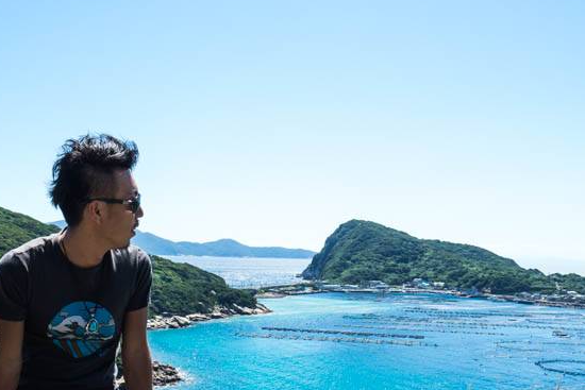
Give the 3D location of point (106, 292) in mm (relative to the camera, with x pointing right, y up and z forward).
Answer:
(-585, -314, 2229)

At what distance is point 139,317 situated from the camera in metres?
2.37

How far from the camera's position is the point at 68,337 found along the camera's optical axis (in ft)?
7.01

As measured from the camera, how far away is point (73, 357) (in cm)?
215

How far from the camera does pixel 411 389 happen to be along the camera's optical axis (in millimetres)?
72845

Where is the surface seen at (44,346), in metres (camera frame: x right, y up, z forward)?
(-0.76, -0.47, 2.15)

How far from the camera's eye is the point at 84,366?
7.09ft

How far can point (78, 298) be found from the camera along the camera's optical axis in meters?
2.17

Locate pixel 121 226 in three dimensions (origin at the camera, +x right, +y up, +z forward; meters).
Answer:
(-0.52, -0.11, 2.19)

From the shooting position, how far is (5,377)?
2011 mm

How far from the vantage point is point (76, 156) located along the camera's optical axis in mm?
2210

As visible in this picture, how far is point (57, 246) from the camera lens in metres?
2.19
